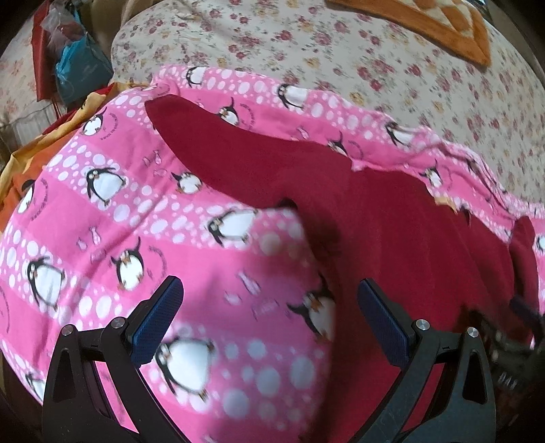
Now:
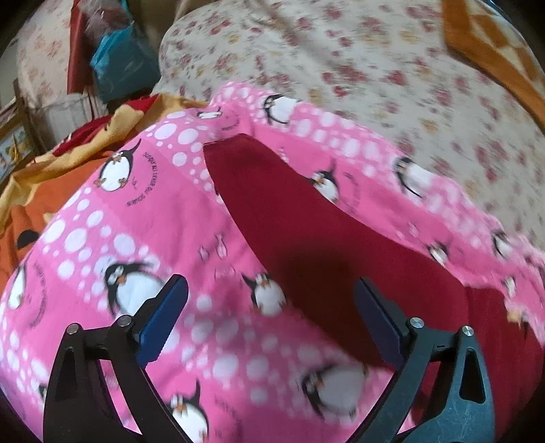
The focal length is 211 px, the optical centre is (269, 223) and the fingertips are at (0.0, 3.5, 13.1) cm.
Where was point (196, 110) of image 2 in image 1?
[141, 88]
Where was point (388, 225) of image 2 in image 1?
[281, 133]
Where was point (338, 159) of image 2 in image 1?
[235, 96]
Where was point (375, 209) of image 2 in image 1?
[268, 123]
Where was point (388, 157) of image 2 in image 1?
[272, 87]
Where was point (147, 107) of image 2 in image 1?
[107, 92]
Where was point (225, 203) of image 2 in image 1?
[160, 133]
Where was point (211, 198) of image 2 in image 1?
[151, 131]
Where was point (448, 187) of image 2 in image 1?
[325, 97]
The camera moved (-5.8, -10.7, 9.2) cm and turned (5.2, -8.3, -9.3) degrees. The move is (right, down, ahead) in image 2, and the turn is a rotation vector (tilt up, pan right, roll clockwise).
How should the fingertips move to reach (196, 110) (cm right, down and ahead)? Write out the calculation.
Same point in image 1: (141, 88)
Lens distortion: too large to triangulate
Depth by eye ≈ 22.7 cm
Right of the camera ≈ -9.2 cm
Down from the camera ≈ -14.2 cm
From the fingertips = (right, down, depth) - fingertips = (-9.2, -14.2, 22.7) - (0.0, 3.5, 13.1) = (-9.2, -17.7, 9.6) cm
Would closing now pinch that exact spot? no
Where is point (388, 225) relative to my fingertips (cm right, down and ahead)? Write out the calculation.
Same point in image 1: (281, 133)
Lens distortion: too large to triangulate
Depth by eye ≈ 22.4 cm
Right of the camera ≈ 14.2 cm
Down from the camera ≈ 0.3 cm
From the fingertips = (right, down, depth) - fingertips = (14.2, 0.3, 22.4) - (0.0, 3.5, 13.1) = (14.2, -3.2, 9.3) cm
Would closing now pinch that exact spot? no
